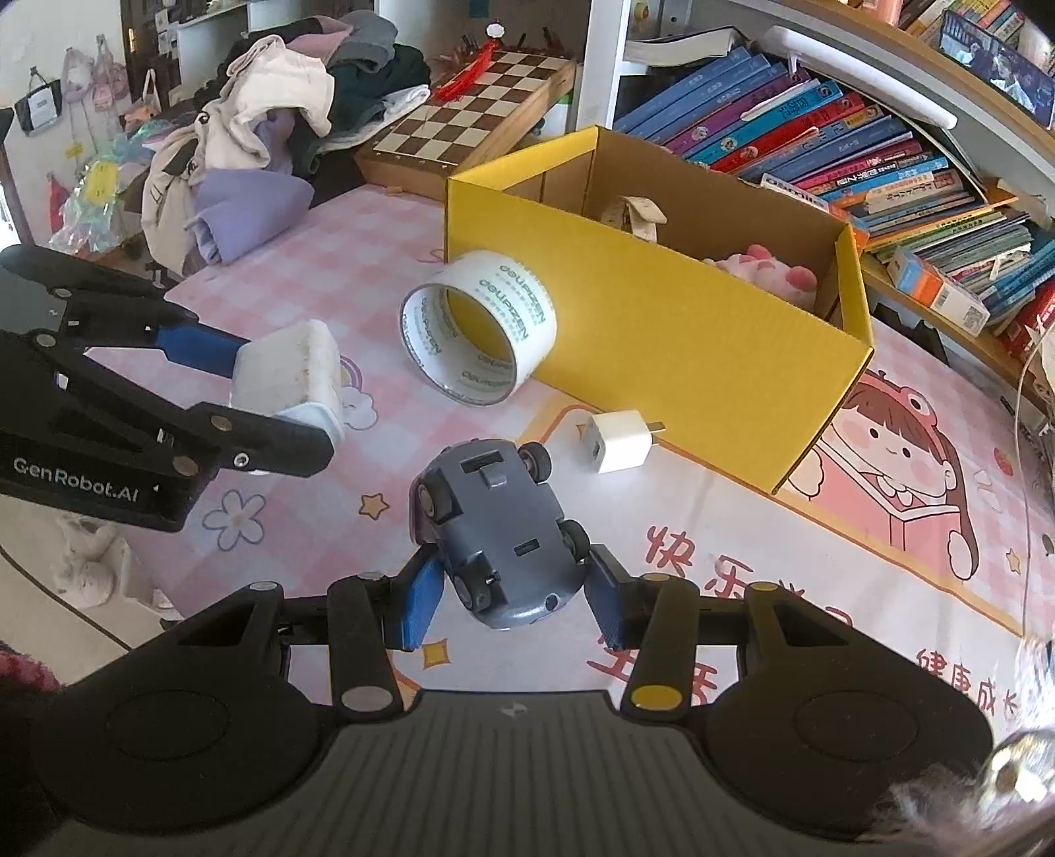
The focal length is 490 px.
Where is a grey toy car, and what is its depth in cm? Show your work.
Position in the image: (514, 558)
Edges: (456, 445), (538, 619)
Span in the image = sqrt((538 - 456)^2 + (619 - 445)^2) = 192 px
True span: about 5.3 cm
Depth = focal length * true span / span in the image = 490 * 5.3 / 192 = 13.5 cm
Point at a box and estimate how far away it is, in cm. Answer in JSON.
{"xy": [745, 376], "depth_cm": 22.6}
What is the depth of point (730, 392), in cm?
23.8
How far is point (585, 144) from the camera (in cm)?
35.5
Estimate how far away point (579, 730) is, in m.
0.050
